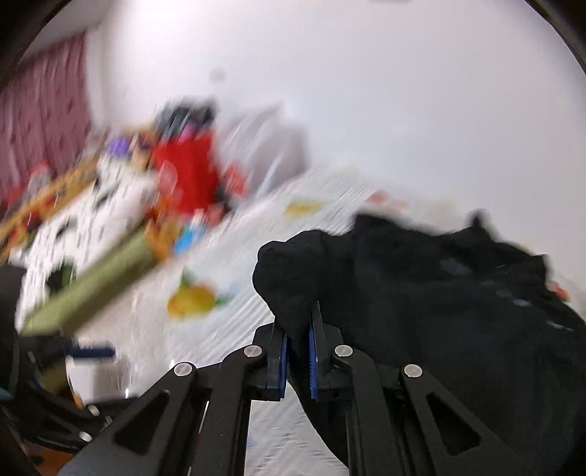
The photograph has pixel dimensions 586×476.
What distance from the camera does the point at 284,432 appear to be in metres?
0.142

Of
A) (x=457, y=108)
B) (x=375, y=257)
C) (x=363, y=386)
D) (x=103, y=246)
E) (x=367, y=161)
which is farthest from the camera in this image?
(x=103, y=246)

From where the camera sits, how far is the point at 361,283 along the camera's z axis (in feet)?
0.719

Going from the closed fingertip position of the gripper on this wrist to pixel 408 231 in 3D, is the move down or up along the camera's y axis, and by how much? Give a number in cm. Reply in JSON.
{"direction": "up", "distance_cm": 5.8}

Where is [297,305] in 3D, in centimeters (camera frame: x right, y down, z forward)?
(0.0, 2.7, 10.5)

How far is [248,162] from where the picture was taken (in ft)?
1.726

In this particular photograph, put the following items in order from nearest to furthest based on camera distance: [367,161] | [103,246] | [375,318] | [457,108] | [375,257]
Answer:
[375,318]
[375,257]
[457,108]
[367,161]
[103,246]

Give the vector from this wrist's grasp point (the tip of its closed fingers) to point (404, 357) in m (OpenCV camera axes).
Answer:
(0.095, 0.061, 0.037)

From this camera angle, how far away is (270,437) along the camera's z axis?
138mm

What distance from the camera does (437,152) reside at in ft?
1.228

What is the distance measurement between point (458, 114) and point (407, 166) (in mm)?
174

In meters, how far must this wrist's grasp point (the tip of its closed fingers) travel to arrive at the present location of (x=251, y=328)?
0.116

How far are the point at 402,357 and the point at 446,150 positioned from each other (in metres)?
0.417

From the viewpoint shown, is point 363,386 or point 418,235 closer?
point 363,386

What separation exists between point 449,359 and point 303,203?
33.9cm

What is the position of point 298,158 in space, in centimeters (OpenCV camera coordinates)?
(0.7, -24.7, 59.5)

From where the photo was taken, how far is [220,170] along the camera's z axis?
23.78 inches

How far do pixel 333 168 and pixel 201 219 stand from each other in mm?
399

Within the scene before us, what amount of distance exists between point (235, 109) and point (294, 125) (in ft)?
0.812

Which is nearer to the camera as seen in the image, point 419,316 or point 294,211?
point 419,316

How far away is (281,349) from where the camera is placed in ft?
0.274

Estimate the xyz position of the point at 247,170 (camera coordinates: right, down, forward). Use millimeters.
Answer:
(-123, -196, 539)

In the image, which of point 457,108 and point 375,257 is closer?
point 375,257

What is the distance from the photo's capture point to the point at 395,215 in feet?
1.268

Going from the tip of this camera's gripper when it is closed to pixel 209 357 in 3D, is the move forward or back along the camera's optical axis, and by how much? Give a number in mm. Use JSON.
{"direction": "forward", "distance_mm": 64}

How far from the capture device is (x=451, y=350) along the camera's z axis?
0.165 metres

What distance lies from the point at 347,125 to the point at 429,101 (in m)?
0.206
